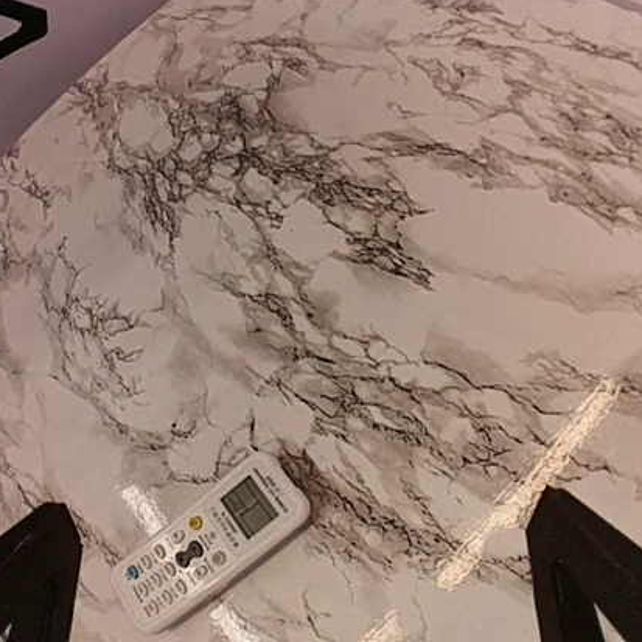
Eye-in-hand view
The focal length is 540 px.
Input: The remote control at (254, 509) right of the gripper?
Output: no
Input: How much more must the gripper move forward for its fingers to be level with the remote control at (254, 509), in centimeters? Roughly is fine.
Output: Close to 12 cm.
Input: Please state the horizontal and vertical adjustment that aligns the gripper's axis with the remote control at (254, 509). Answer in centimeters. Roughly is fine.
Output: The gripper should go 2 cm to the left and 15 cm down.
